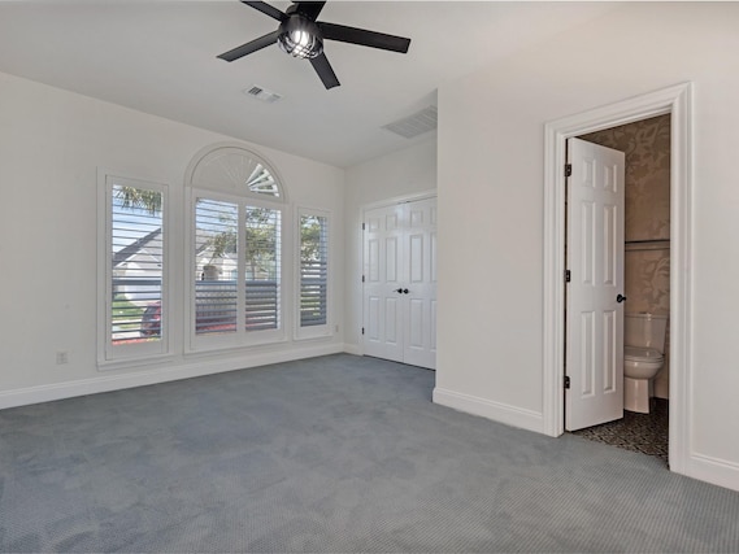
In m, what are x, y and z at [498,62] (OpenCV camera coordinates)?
(0.96, -1.59, 2.86)

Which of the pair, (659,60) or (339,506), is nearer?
(339,506)

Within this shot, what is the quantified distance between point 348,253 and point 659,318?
3787 millimetres

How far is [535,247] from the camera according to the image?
2.66 meters

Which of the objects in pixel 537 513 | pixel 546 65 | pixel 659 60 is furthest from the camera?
pixel 546 65

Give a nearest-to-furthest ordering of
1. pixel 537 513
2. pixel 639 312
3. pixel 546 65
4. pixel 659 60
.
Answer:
pixel 537 513
pixel 659 60
pixel 546 65
pixel 639 312

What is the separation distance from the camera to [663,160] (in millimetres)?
3229

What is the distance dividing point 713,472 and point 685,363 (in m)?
0.55

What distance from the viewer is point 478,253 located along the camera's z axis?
300 centimetres

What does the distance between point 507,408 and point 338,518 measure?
1.58 m

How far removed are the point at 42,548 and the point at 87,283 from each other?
2.71 m

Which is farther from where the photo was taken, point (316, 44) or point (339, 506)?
point (316, 44)

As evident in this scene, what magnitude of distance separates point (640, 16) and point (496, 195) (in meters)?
1.28

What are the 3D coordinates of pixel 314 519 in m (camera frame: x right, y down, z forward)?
(-0.23, 1.04, 1.68)

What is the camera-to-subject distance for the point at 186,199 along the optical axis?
4271 millimetres

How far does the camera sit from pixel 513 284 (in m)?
2.79

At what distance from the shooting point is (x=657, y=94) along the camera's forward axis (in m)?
2.12

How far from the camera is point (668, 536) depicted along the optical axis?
4.97 feet

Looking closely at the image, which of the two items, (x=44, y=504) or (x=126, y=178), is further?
(x=126, y=178)

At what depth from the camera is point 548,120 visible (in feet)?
8.53

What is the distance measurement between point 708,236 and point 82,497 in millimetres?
3323

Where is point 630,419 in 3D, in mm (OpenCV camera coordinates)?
(1948, 1064, 2835)

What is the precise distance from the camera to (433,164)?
4.58m
